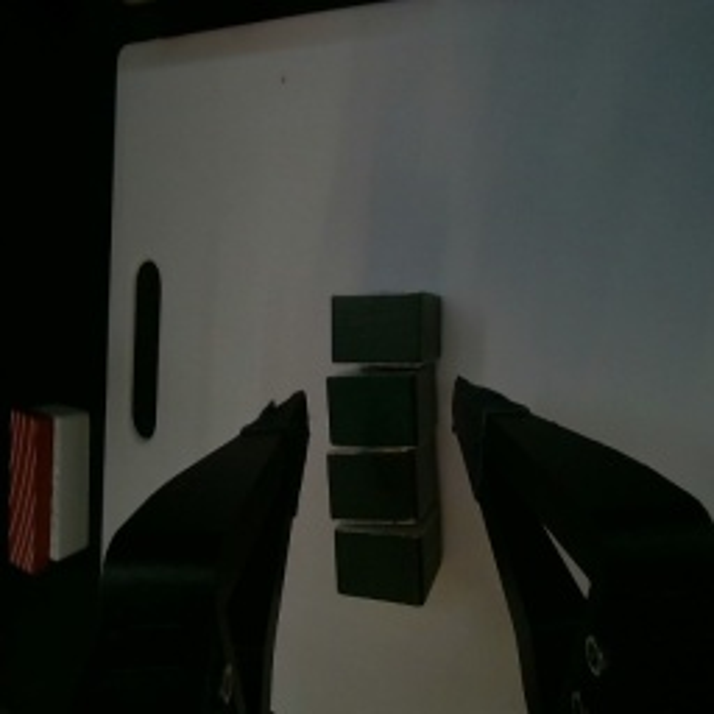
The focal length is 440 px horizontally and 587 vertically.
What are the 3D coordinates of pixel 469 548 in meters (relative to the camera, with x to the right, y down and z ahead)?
(0.046, 0.059, 0.181)

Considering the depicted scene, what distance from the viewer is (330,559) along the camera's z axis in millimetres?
205

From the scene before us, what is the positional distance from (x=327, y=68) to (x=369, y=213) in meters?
0.058

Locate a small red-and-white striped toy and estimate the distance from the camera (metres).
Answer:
[51,481], 0.251 metres

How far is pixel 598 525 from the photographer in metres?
0.072

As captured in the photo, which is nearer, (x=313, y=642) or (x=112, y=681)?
(x=112, y=681)

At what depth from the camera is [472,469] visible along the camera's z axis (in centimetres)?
13.1

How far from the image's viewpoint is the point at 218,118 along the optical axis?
0.229 meters

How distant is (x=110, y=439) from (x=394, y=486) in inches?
7.61

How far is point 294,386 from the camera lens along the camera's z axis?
21.3 cm

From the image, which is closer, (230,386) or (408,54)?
(408,54)

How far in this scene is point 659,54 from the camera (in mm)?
156

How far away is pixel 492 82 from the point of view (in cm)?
17.8

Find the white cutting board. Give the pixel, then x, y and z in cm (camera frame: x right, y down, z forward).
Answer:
[559, 224], at (7.8, -3.9, 17.0)

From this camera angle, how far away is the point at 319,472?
20.7 cm

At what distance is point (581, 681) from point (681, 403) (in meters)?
0.110

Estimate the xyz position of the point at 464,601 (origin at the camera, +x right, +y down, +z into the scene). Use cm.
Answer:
(4.4, 7.6, 18.2)

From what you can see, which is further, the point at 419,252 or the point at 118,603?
the point at 419,252

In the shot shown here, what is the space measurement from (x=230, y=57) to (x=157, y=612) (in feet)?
0.719
